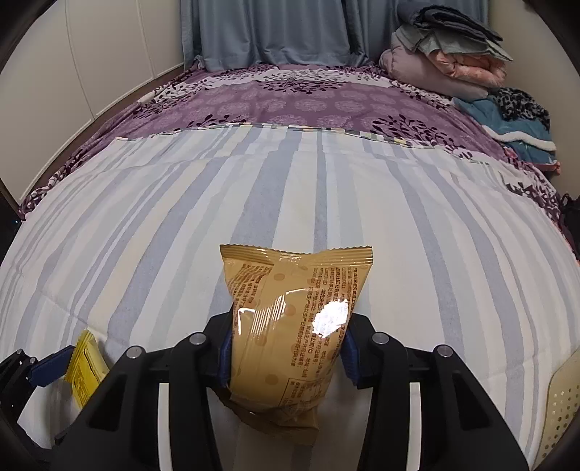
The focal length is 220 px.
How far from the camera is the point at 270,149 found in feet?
1.20

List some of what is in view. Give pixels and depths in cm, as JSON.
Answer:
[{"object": "striped bed sheet", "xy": [399, 236], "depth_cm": 17.8}, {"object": "tan snack packet", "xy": [290, 326], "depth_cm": 8.0}]

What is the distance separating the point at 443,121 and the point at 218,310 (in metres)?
0.84

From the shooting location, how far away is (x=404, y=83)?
0.77 metres

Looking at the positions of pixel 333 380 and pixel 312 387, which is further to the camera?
pixel 333 380

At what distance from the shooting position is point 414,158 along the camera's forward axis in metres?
0.39

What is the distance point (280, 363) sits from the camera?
2.84 inches

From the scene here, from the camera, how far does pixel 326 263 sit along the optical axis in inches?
4.11

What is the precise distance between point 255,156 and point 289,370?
26.8 cm

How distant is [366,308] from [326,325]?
0.07m

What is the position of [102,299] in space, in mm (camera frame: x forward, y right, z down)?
(141, -166, 53)

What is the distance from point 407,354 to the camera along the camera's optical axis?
0.07 m

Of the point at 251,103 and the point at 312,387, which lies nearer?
the point at 312,387

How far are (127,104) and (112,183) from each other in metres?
0.76

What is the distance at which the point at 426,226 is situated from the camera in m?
0.18

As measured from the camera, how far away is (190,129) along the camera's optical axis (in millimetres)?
474

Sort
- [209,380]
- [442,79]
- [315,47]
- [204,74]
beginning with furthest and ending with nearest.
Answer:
[204,74] > [315,47] > [442,79] > [209,380]

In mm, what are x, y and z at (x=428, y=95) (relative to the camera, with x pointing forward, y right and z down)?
(734, 656, -678)
